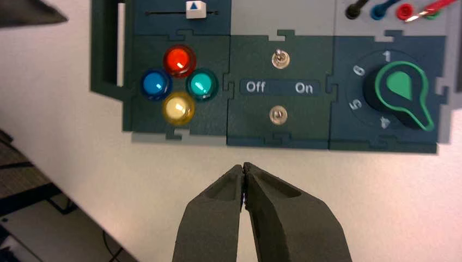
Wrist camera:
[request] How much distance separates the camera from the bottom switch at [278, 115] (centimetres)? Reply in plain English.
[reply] The camera sees the bottom switch at [278, 115] at a depth of 22 cm.
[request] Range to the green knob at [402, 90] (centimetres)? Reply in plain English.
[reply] In this image, the depth of the green knob at [402, 90] is roughly 19 cm.
